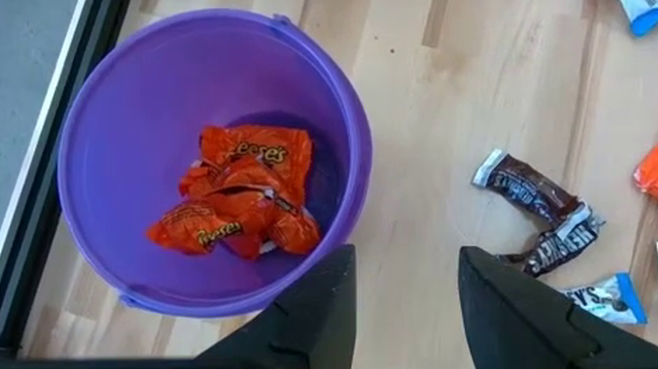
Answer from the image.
Please report how much more distance separates the camera from point (184, 78) than from point (335, 290). [centimetres] A rough figure will do. Say it as you would aloud.
Nineteen centimetres.

